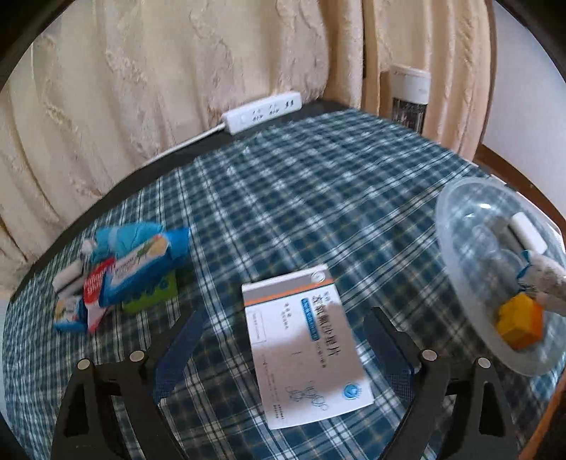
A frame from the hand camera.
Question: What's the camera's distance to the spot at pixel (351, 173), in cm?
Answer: 25 cm

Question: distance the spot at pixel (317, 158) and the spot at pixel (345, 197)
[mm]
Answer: 88 mm

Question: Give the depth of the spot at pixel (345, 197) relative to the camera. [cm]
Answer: 22 cm

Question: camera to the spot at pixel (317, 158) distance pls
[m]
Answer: 0.28 m

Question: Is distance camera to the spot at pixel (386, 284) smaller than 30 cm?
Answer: yes

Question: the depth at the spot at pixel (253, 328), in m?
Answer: 0.14 m

